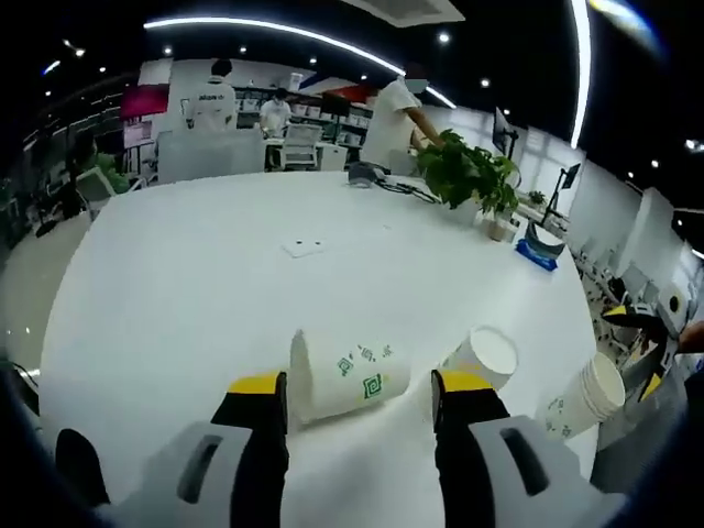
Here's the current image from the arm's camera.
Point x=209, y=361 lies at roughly 18.0cm from the camera.
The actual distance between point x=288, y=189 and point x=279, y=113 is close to 343.4cm.
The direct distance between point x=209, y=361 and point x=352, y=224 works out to 42.0cm.
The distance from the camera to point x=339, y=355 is 15.2cm.
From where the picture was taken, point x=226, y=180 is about 68.5cm away.
